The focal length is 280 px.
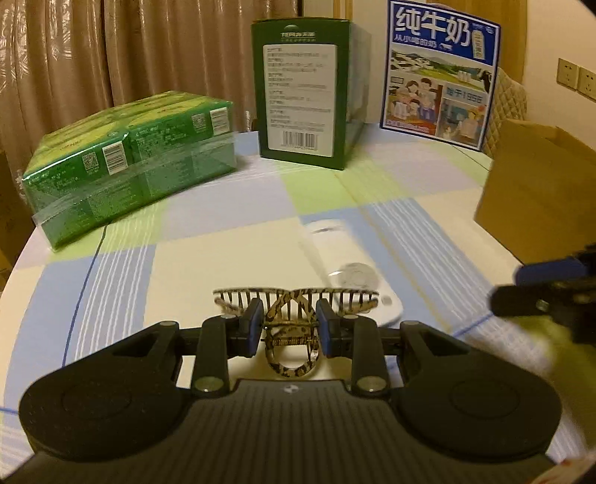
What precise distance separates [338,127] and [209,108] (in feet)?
0.524

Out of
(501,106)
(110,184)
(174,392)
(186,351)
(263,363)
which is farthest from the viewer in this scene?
(501,106)

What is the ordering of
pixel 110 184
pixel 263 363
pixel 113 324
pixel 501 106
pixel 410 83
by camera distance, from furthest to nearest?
pixel 501 106
pixel 410 83
pixel 110 184
pixel 113 324
pixel 263 363

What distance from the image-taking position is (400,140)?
1.545 ft

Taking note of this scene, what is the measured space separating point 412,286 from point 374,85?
0.482 m

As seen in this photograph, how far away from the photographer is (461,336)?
16.9cm

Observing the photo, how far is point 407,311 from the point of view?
19.1cm

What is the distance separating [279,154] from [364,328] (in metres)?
0.327

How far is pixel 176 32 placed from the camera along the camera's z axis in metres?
0.897

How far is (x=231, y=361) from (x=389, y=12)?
0.575 m

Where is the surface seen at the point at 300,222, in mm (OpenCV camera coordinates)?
(9, -15, 275)

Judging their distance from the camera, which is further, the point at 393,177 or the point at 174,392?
the point at 393,177

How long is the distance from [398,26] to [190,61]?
0.960 m

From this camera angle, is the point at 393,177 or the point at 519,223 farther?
the point at 393,177

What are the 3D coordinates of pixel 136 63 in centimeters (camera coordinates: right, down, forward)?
(-66.2, -74.4, 87.8)

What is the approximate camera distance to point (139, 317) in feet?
0.605

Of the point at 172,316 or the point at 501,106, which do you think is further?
the point at 501,106

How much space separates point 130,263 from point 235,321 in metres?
0.174

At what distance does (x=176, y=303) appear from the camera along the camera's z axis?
0.650 feet

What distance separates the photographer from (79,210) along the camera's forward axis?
0.776 ft

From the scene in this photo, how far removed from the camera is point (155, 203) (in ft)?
0.995

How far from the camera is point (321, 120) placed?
1.078 feet

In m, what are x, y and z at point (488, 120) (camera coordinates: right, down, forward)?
(0.389, -0.231, 0.412)
